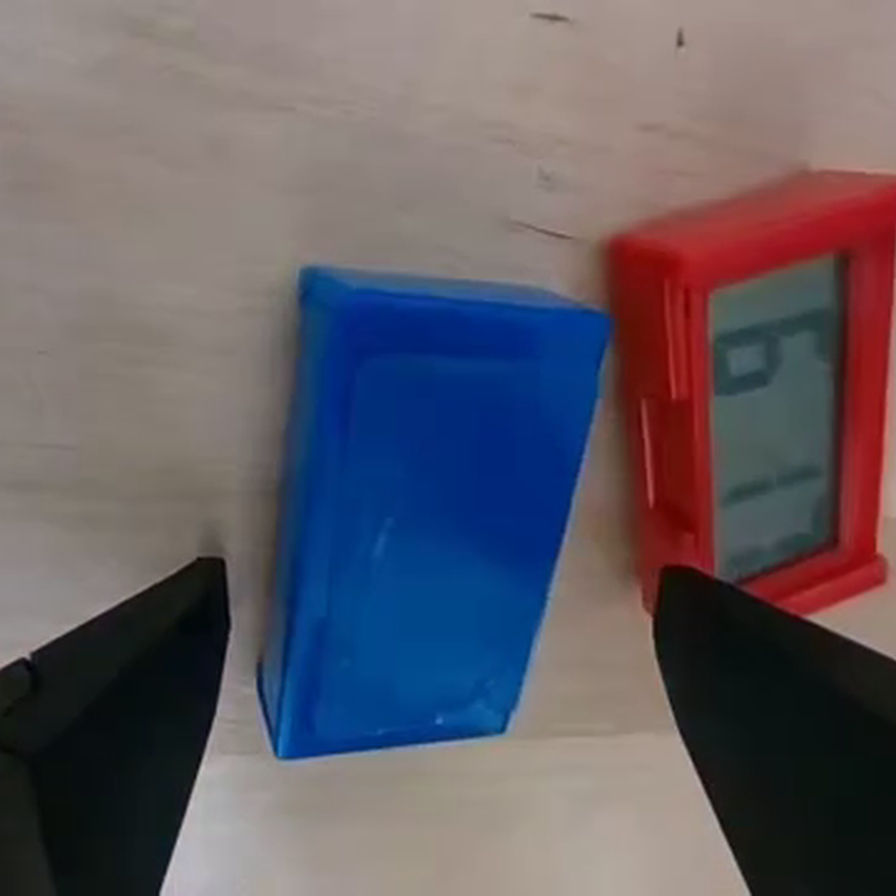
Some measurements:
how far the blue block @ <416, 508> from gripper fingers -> Distance is 0.020 m.
